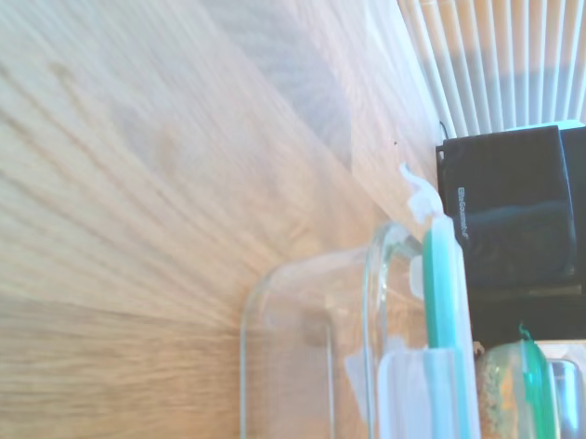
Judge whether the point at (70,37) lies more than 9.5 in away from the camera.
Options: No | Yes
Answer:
No
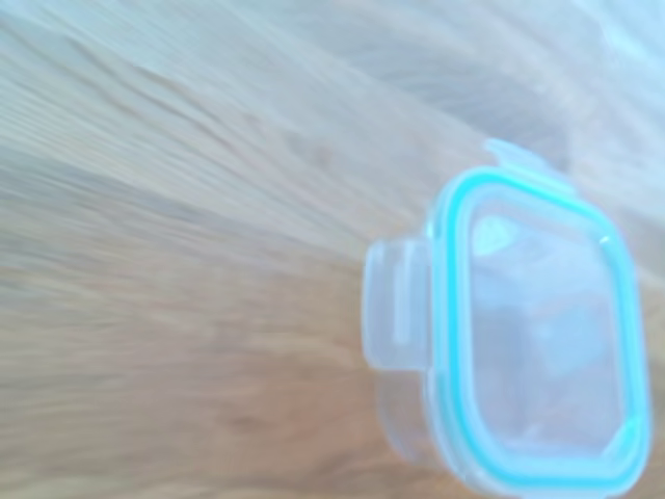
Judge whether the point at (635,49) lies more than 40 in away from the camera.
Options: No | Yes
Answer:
No
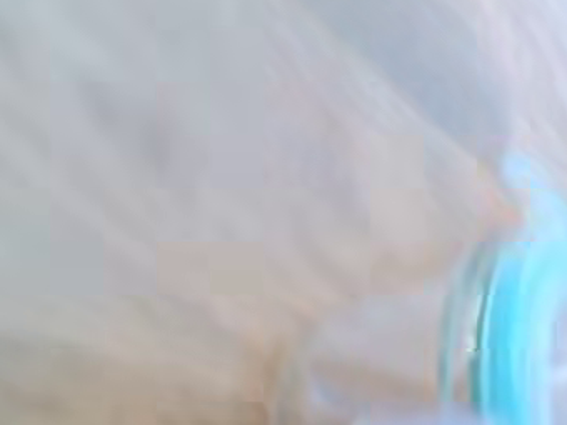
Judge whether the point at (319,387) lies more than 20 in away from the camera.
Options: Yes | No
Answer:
No
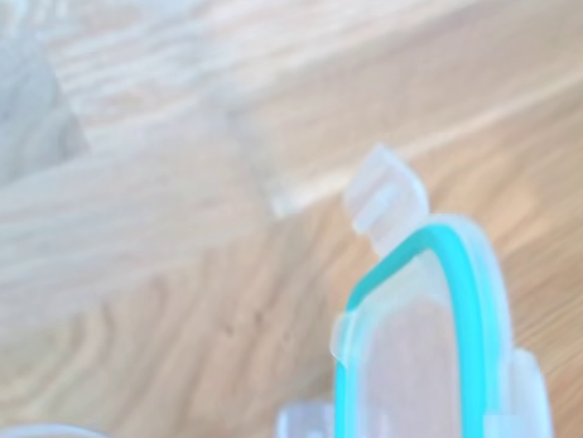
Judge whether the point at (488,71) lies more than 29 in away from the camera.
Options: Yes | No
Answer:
No
